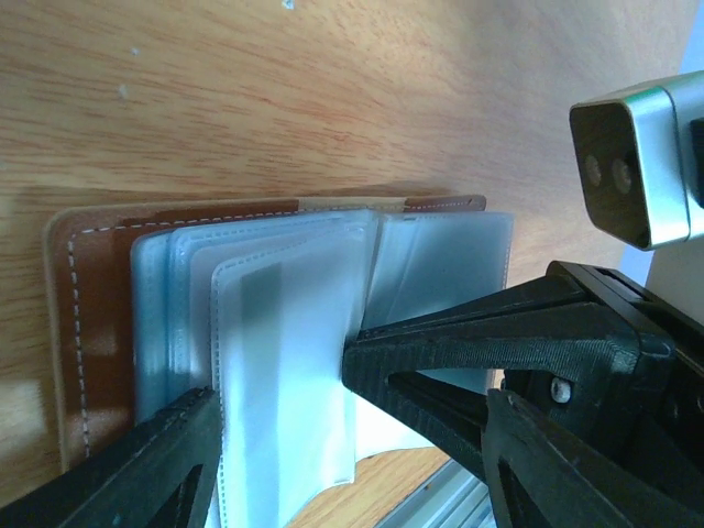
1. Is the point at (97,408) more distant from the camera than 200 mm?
No.
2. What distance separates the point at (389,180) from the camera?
14.4 cm.
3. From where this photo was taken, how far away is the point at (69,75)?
7.0 cm.
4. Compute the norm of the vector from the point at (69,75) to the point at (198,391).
6.3 cm.
